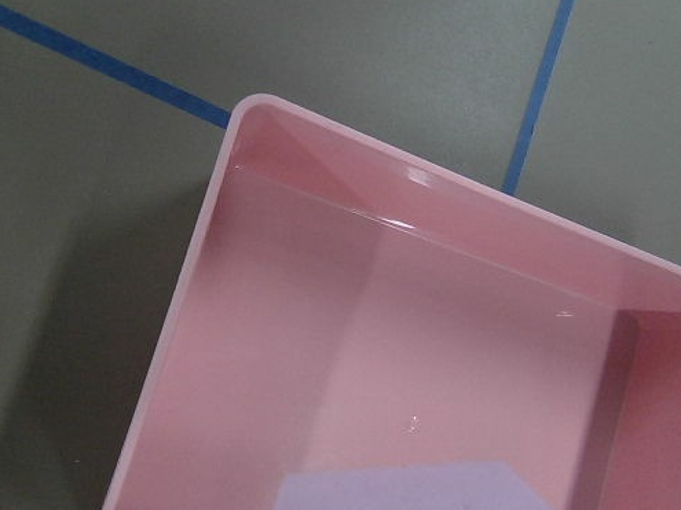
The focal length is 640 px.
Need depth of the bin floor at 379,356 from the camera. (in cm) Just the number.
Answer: 37.8
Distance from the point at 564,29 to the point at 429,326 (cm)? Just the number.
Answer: 22.4
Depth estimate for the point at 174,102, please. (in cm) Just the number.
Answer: 35.3
